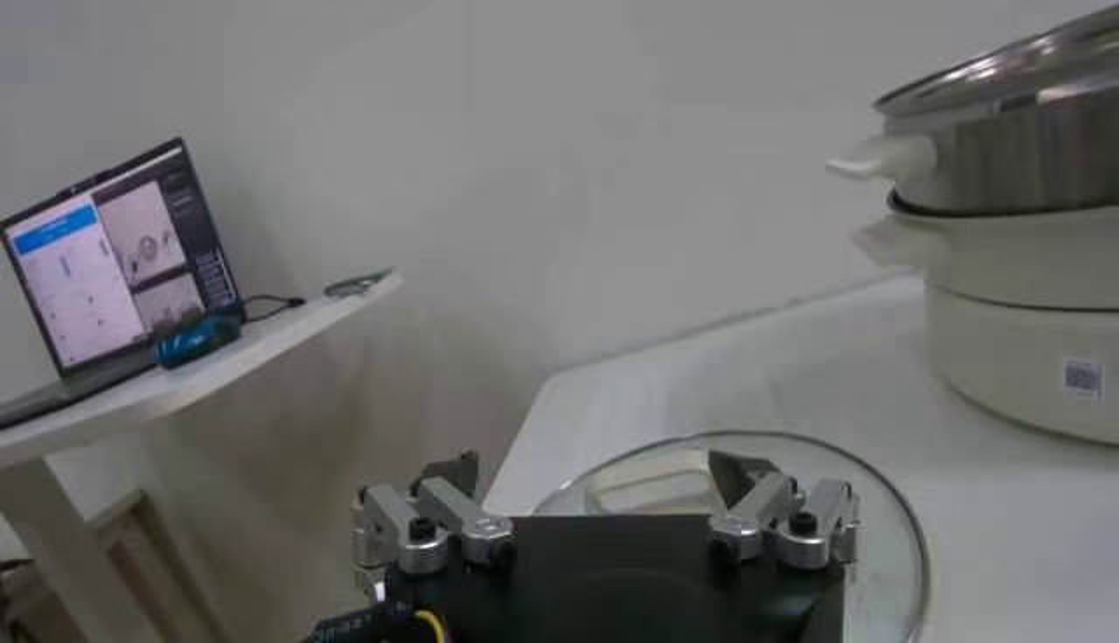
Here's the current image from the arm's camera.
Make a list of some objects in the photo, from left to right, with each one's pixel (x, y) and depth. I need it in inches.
- laptop: [130, 254], 30.0 in
- glass pot lid: [887, 591], 11.5 in
- white electric steamer pot: [1002, 166], 12.1 in

